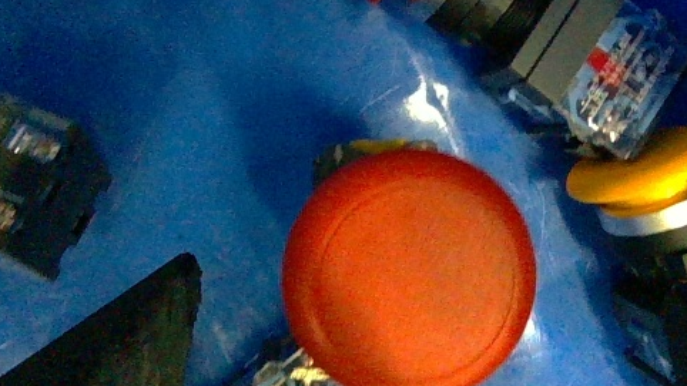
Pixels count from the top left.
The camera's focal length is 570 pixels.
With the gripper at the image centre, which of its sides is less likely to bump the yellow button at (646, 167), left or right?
left
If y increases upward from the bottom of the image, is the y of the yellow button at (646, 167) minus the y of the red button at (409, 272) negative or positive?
positive
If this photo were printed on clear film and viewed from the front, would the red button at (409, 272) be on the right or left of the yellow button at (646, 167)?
left
